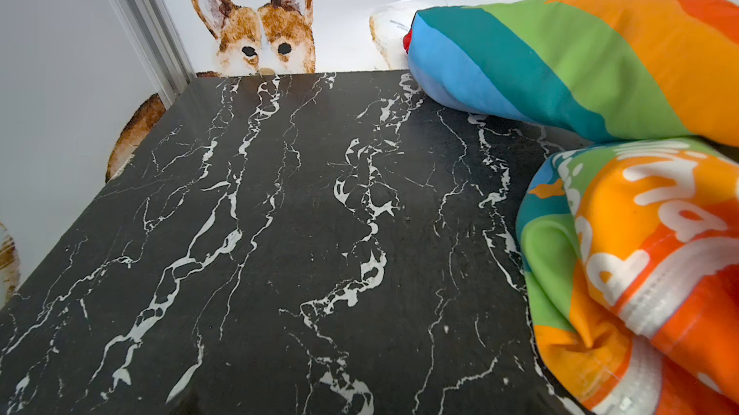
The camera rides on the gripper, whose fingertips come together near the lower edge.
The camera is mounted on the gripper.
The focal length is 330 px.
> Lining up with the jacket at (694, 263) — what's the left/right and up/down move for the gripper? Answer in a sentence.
The move is 0.132 m to the right and 0.014 m up.
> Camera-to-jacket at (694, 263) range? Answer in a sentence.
The jacket at (694, 263) sits about 0.133 m away.
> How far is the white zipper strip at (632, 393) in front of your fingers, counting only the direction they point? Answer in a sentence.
It's 0.035 m.
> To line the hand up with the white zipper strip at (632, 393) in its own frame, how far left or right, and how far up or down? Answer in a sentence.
The sideways and vertical offset from the gripper's axis to the white zipper strip at (632, 393) is 0.118 m to the right and 0.042 m down.
